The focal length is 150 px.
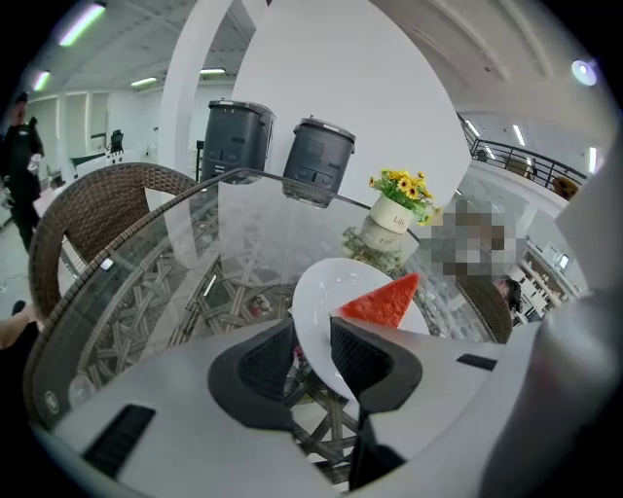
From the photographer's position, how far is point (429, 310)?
17.3 centimetres

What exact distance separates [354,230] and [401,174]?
0.202m

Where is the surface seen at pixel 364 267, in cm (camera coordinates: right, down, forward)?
(5.3, 2.1, 14.4)

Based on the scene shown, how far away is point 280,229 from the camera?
218 mm

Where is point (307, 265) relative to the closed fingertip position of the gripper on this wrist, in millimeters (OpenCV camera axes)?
(-15, -32, 66)

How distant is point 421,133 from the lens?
1457 mm

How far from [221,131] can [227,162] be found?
0.270 meters

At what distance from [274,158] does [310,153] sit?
84.9 cm

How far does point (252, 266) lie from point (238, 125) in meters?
1.338

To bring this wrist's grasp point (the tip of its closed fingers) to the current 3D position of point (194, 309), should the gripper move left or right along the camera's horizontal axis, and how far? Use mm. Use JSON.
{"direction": "left", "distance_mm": 102}

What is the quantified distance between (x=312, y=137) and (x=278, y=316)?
4.335 ft

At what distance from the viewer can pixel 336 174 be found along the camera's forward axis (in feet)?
4.004

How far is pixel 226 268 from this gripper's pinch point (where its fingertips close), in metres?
0.102

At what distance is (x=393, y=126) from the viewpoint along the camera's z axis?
1.458 metres

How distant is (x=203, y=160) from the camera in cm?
102.5

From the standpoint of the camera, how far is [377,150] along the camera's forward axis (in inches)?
65.05

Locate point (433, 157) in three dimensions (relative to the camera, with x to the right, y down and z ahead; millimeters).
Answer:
(1821, -1367, 1624)

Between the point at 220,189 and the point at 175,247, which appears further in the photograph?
the point at 220,189

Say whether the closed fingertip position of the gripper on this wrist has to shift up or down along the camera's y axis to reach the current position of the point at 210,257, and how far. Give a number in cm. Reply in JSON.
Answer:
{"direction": "up", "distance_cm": 4.3}

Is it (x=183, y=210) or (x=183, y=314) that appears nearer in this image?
(x=183, y=314)

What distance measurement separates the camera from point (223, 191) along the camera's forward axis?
0.251 meters

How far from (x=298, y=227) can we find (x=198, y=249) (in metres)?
0.148

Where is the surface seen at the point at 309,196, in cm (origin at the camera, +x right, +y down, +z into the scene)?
(-0.9, -13.4, 37.4)

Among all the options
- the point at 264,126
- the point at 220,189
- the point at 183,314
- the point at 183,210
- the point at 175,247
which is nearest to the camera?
the point at 183,314

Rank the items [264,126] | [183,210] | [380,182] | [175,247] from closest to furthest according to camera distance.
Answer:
[175,247], [183,210], [380,182], [264,126]

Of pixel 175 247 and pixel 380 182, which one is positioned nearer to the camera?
pixel 175 247

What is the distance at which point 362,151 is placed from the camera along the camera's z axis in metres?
1.671
